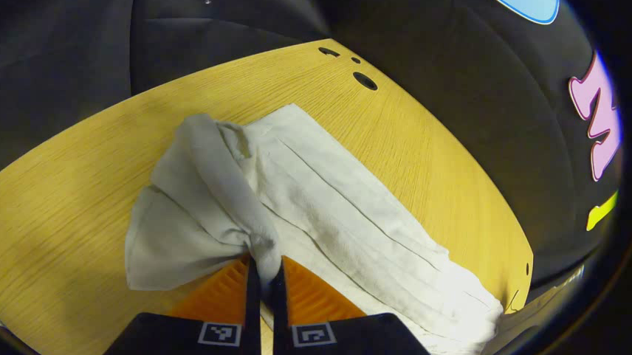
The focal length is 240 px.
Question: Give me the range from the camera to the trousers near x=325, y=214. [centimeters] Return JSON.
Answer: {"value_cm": 16.4}

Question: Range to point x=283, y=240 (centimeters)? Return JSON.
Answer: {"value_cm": 14.3}

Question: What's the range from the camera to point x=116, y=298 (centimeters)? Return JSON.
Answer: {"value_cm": 7.3}

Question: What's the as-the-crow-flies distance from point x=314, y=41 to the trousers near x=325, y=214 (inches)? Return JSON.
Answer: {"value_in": 16.8}

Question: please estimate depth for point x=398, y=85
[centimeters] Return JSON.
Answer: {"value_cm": 47.8}

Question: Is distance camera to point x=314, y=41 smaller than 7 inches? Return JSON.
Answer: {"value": false}

